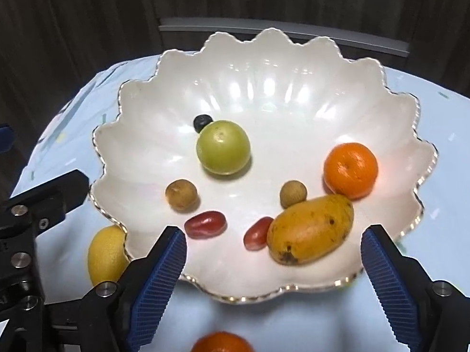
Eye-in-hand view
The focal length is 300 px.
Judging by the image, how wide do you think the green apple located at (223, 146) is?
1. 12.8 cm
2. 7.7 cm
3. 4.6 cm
3.
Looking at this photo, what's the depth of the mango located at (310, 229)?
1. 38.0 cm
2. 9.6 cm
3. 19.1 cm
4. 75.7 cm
3.
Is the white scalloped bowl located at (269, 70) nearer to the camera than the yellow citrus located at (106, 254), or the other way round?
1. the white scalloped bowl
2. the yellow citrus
2.
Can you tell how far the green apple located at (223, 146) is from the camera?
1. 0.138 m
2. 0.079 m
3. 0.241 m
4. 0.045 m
3.
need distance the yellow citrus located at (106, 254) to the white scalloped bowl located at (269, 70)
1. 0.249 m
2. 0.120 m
1.
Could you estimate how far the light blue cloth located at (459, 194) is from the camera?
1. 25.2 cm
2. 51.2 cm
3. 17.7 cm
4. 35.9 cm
1.
